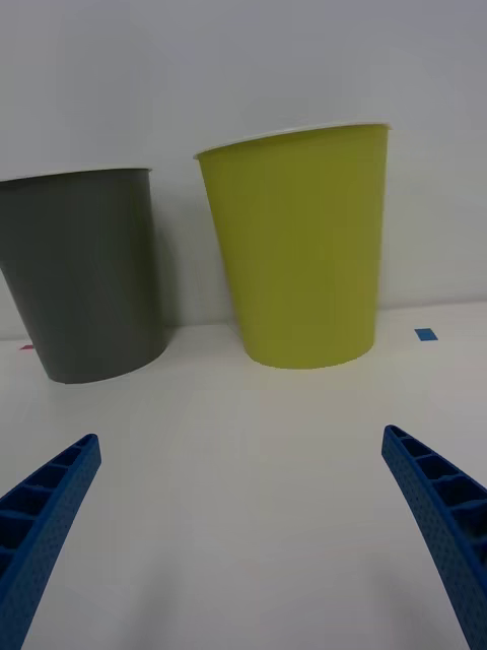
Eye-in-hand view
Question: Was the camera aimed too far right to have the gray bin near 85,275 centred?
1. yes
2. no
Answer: 1. yes

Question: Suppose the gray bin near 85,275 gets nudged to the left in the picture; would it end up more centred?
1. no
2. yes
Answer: 1. no

